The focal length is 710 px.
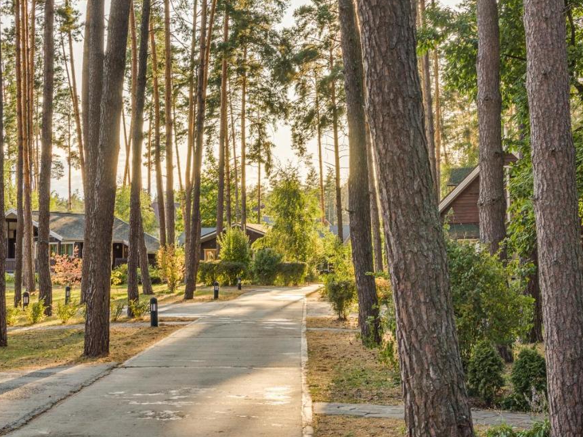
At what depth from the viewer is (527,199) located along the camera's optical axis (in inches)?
464

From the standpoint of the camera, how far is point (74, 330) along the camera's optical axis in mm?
18996

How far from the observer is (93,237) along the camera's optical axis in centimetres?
1378

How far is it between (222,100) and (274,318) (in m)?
16.6

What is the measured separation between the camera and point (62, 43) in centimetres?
3667

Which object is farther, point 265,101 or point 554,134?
point 265,101

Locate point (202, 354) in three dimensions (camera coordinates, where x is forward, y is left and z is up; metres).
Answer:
(14.13, 1.78, -2.70)

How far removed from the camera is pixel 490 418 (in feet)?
29.7

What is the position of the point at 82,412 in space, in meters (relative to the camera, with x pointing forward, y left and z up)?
(8.78, 2.61, -2.43)

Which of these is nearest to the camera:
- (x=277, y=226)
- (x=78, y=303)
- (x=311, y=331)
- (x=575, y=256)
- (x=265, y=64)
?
(x=575, y=256)

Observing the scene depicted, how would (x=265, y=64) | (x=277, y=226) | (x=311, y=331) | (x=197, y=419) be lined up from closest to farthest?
(x=197, y=419) → (x=311, y=331) → (x=265, y=64) → (x=277, y=226)

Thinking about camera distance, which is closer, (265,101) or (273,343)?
(273,343)

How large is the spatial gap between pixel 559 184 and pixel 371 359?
25.1 ft

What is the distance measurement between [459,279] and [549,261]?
3544 millimetres

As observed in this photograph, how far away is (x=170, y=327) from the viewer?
19.4m

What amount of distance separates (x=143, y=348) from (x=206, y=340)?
156 cm

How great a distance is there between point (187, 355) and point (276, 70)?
16.3m

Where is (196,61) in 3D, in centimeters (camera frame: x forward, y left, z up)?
(3188, 432, 710)

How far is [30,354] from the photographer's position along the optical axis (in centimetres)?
1448

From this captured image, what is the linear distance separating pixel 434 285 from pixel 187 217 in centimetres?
3057

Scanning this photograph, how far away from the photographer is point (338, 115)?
3464 centimetres

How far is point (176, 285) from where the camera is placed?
126 ft

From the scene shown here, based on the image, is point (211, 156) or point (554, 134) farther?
point (211, 156)
